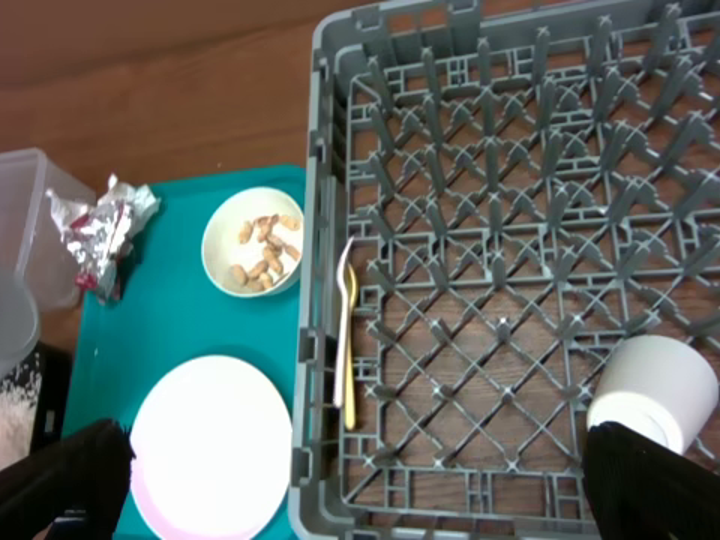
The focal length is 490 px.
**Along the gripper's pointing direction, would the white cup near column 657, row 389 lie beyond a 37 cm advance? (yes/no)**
no

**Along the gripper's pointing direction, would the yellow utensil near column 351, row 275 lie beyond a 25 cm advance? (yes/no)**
yes

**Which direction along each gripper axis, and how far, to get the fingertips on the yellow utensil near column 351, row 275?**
0.6 cm left, 13.1 cm down, 35.3 cm forward

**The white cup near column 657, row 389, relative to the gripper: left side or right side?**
right

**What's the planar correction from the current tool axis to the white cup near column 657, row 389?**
19.4 cm right, 13.0 cm down

